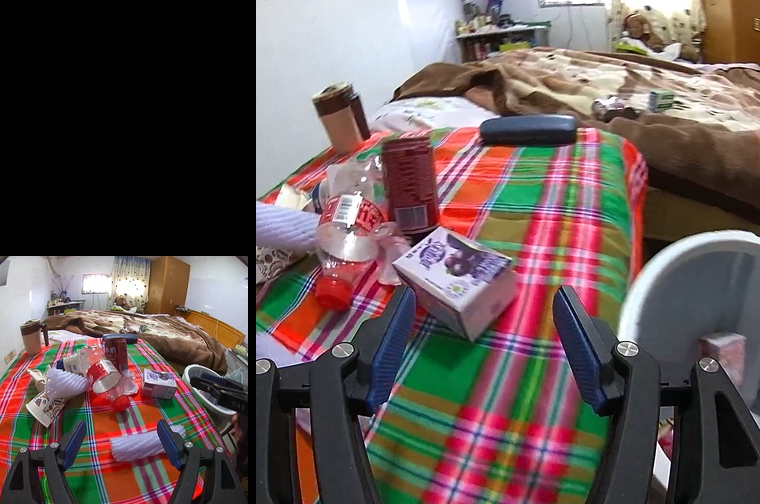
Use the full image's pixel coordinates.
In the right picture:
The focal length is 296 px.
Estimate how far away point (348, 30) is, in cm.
126.7
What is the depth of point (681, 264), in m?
0.202
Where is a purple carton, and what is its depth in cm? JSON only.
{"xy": [457, 280], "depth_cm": 17.7}
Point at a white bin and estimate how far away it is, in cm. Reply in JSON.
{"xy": [646, 280], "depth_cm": 18.7}
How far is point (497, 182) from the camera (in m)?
0.336
